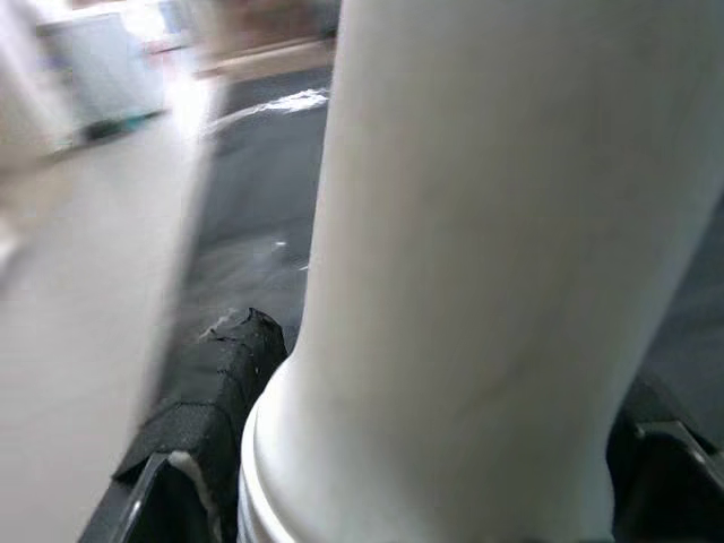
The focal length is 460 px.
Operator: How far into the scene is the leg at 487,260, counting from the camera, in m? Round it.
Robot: 0.05m
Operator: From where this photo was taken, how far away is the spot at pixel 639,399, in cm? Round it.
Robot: 7cm
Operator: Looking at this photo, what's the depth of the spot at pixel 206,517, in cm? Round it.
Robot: 6cm
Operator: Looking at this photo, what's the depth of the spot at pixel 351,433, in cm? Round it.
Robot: 6cm
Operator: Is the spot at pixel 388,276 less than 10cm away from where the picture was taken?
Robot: Yes
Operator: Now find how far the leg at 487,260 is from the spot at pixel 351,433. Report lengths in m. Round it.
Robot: 0.03m
